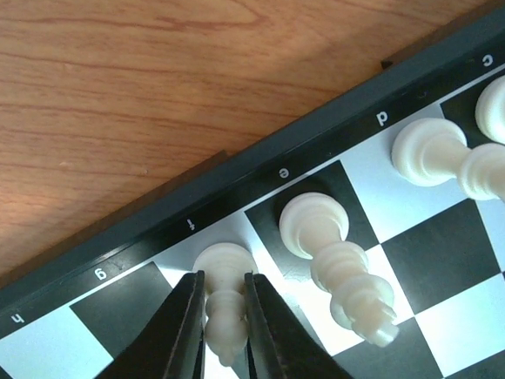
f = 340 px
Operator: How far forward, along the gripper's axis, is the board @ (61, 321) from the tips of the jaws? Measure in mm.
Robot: 5
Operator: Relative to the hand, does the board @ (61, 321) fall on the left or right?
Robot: left
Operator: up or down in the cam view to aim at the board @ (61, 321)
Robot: down
